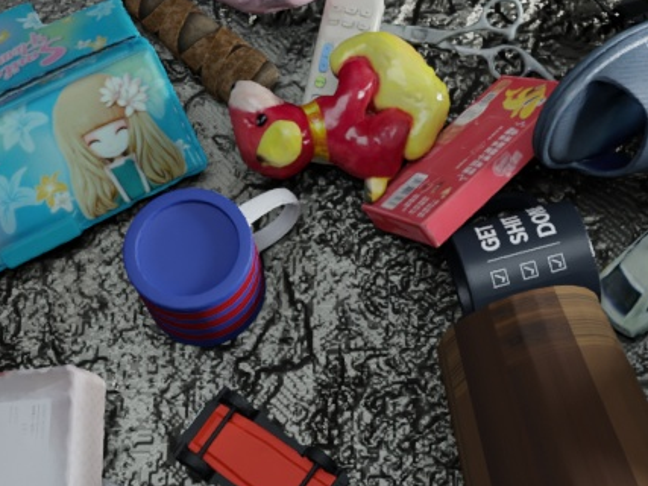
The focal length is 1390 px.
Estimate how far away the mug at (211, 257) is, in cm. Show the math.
Edges: (128, 227), (293, 227)
Real size ≈ 9.9 cm
Size in the image = 293 - 128 = 165 px
Depth = focal length · real size / size in the image = 1390 · 9.9 / 165 = 83.4 cm
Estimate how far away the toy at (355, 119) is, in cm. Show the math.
Edges: (228, 112), (448, 112)
Real size ≈ 13.8 cm
Size in the image = 448 - 228 = 220 px
Depth = focal length · real size / size in the image = 1390 · 13.8 / 220 = 87.2 cm
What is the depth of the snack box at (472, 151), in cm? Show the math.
Edges: (393, 234), (554, 80)
Real size ≈ 13.9 cm
Size in the image = √((554 - 393)² + (234 - 80)²) = 223 px
Depth = focal length · real size / size in the image = 1390 · 13.9 / 223 = 86.6 cm
